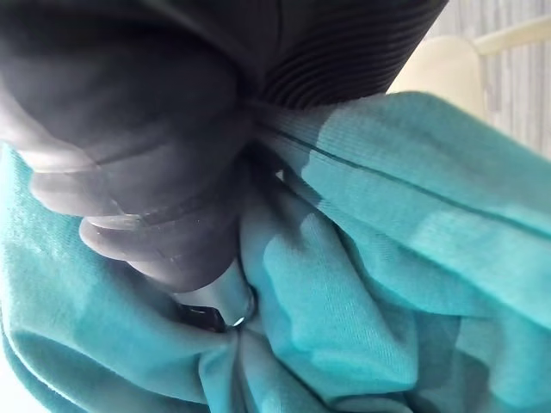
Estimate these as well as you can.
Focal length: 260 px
depth of the point at [478, 288]
Roughly is fine.
Approx. 6 centimetres.
Work out how far the point at [294, 271] is from the camera's viewpoint. Roughly is fine.
Approx. 8 centimetres.
Is the point at [318, 33] nearer than 9 centimetres to the camera or not?
Yep.
does the point at [276, 60] sit further than 3.6 centimetres away from the lens
Yep.
For the log: distance between the point at [21, 304] and the point at [318, 33]? Roughly is fine.
Approx. 11 centimetres.
Please tell me the depth of the point at [238, 110] as seen from the camera. Roughly is fine.
Approx. 6 centimetres.
What's the 3D distance the point at [276, 60] to the point at [294, 271]? Roughly is fine.
Approx. 6 centimetres.
Checking: how far is the point at [238, 110] from the point at [478, 288]? Roughly is fine.
Approx. 7 centimetres.
